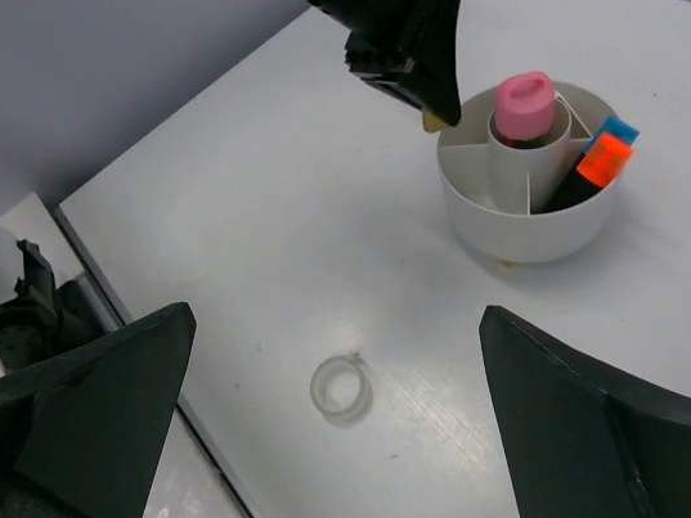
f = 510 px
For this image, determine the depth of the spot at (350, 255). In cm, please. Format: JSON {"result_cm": 51}
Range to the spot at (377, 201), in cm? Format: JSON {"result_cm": 54}
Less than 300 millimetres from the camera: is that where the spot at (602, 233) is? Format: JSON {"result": false}
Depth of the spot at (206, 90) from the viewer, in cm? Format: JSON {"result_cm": 73}
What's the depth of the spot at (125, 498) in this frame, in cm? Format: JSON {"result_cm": 11}
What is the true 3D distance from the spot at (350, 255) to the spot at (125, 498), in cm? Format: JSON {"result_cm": 41}
